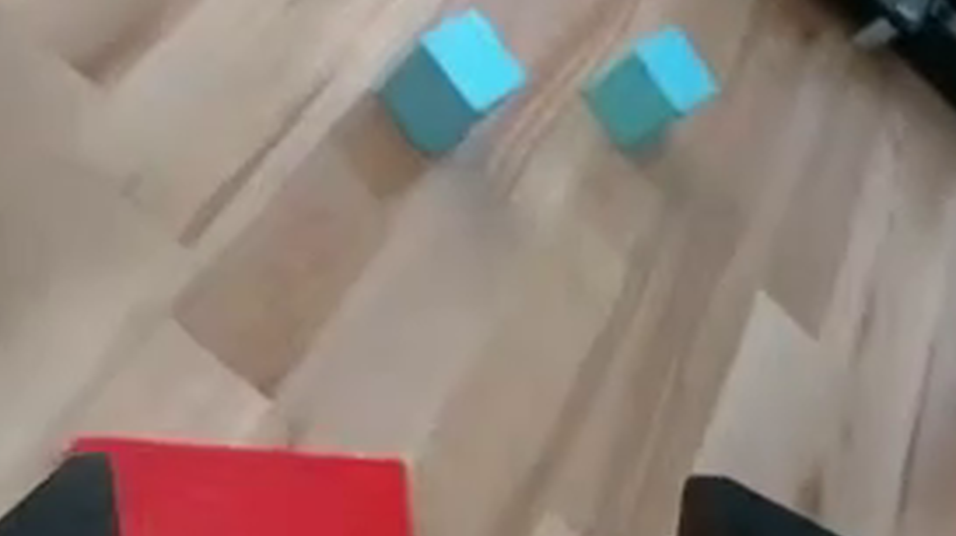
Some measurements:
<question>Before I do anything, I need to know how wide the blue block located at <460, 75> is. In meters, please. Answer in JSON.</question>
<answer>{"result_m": 0.029}</answer>
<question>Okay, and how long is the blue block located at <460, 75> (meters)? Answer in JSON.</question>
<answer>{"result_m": 0.044}</answer>
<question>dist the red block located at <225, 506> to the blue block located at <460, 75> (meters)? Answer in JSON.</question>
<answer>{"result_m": 0.157}</answer>
